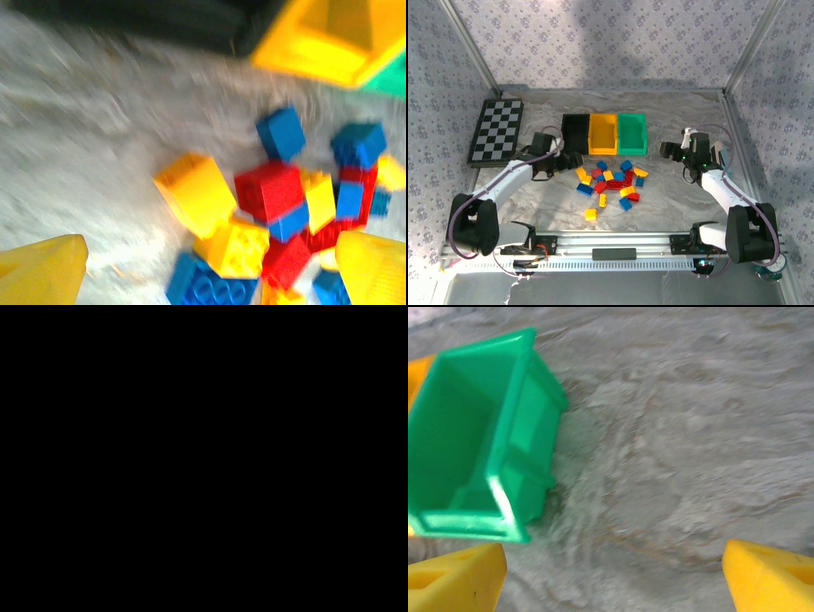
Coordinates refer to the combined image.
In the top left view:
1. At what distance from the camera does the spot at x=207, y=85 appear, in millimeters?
175 mm
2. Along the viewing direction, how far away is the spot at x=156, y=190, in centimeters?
16.4 cm
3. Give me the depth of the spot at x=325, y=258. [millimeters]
263 mm
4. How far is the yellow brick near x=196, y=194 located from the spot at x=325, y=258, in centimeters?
19.9 cm
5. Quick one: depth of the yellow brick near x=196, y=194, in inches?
5.7 in
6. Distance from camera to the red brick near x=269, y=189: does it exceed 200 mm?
no
